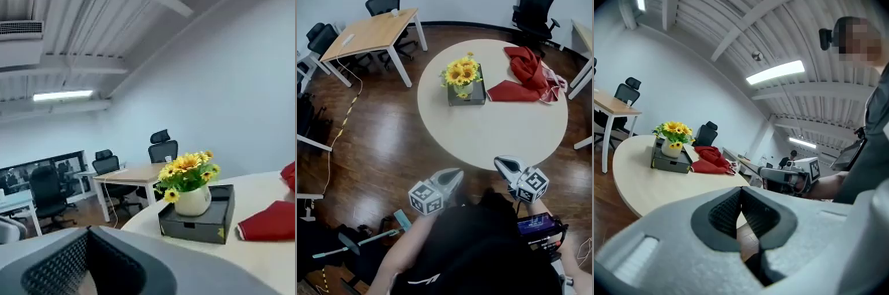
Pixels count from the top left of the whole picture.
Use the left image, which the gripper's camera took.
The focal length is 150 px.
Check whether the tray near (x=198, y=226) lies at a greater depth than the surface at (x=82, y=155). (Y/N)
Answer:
N
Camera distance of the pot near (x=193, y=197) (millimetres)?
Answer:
437
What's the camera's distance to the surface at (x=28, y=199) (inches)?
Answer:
54.2
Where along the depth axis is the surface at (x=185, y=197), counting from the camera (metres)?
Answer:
0.441
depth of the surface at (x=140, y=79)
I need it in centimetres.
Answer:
314.0
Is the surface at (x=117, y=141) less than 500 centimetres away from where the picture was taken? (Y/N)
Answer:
Y
